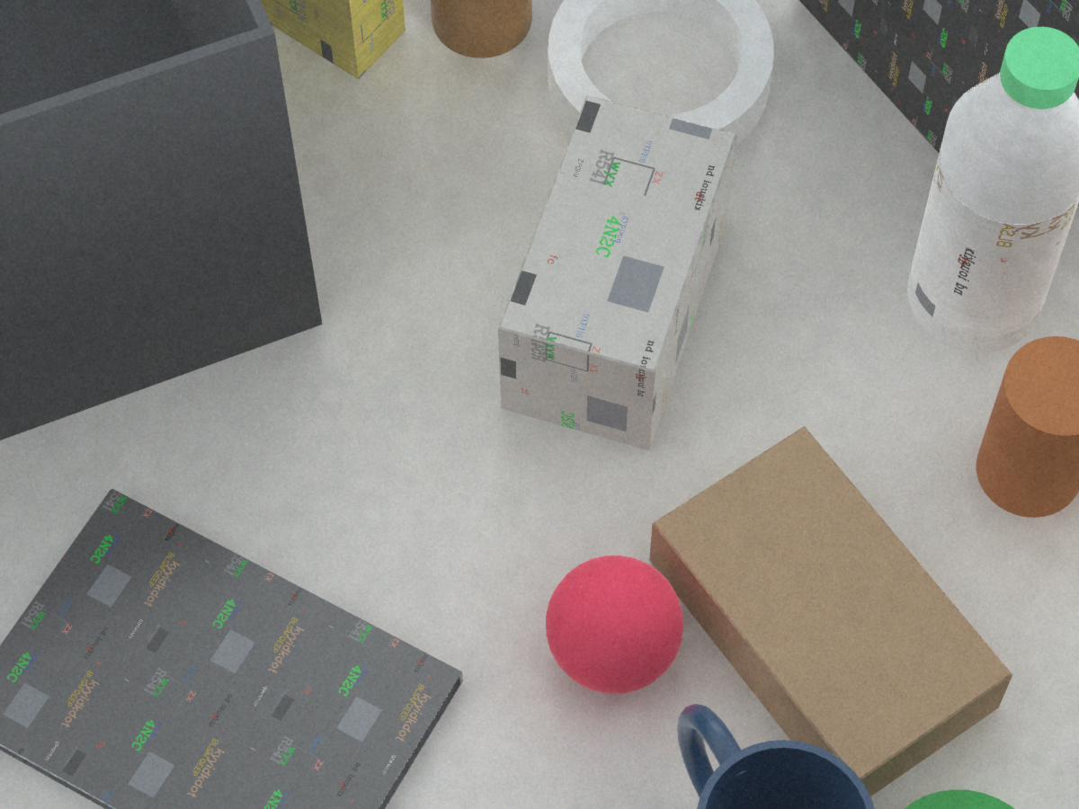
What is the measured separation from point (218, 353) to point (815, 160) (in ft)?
0.954

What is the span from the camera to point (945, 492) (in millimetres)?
1097

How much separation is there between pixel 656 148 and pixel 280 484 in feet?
0.718

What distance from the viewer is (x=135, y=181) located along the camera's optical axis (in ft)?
3.239

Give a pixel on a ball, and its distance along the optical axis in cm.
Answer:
[614,624], 101.0 cm

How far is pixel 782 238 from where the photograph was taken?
3.799 ft

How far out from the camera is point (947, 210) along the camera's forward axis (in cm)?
105.3

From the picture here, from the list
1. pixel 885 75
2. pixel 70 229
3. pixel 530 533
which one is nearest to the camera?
pixel 70 229

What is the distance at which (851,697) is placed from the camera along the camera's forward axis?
1012 millimetres

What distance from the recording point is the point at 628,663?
1.014m

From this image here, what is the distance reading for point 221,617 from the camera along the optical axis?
105.9 centimetres

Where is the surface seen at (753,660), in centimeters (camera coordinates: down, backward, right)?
(10.4, -102.8, 8.7)

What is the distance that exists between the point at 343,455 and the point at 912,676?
0.267 m

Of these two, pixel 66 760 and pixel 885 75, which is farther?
pixel 885 75

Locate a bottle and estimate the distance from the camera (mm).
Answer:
[1001,199], 1020 mm

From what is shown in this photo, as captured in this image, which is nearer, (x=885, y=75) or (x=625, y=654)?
(x=625, y=654)

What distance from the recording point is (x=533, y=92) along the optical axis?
3.925 ft

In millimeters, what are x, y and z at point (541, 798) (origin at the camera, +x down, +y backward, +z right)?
(161, -1034, 1)

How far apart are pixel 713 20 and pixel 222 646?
0.387 metres
